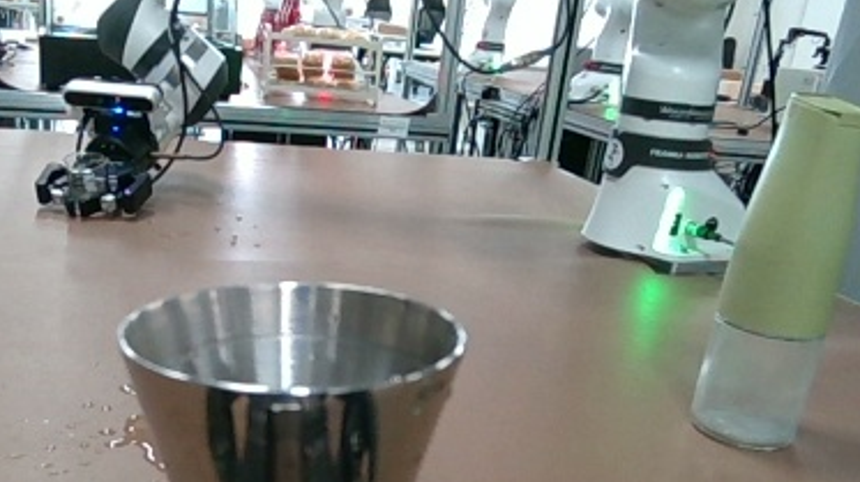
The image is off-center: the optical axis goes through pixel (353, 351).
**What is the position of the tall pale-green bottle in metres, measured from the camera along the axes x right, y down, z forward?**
(0.278, -0.050, 0.573)

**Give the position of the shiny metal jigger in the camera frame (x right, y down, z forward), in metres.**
(-0.008, 0.013, 0.111)

